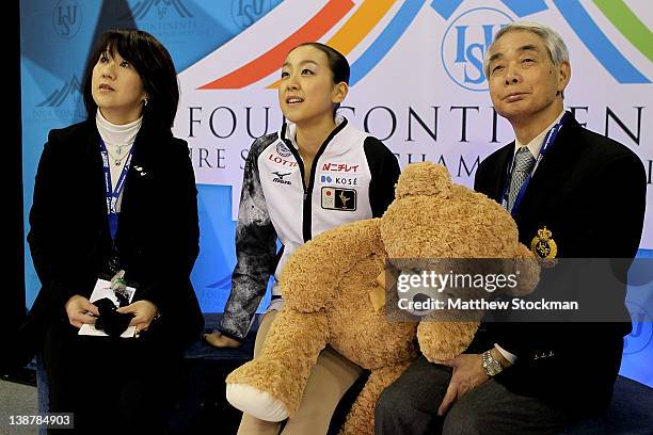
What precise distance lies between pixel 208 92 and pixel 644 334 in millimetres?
2300

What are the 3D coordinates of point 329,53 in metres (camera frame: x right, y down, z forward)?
(0.01, -0.54, 2.27)

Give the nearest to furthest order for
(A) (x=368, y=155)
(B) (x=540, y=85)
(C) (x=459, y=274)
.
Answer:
1. (C) (x=459, y=274)
2. (B) (x=540, y=85)
3. (A) (x=368, y=155)

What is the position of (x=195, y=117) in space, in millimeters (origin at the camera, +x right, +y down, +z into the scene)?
(-652, -498, 3451)

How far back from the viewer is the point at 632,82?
9.43 ft

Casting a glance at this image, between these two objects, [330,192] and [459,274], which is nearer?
[459,274]

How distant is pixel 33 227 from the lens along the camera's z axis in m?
2.30

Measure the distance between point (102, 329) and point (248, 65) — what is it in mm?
1681

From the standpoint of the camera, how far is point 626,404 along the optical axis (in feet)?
6.21

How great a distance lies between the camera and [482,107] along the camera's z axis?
3.04 meters

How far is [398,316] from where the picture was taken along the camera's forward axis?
1.74 meters

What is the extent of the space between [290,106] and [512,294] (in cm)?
95

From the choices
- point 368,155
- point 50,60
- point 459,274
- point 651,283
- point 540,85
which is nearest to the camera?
point 459,274

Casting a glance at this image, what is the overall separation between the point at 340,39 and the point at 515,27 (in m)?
1.39

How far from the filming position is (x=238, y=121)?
3.39 m

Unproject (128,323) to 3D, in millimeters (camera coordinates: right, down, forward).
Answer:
(-614, 329, 2145)

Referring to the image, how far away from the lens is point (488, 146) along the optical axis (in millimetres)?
3062

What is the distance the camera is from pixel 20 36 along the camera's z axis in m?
3.71

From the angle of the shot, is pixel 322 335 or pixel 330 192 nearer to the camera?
pixel 322 335

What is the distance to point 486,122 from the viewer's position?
120 inches

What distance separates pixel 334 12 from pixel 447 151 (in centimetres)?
84

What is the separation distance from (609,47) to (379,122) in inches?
40.3

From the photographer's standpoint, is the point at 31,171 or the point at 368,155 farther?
the point at 31,171
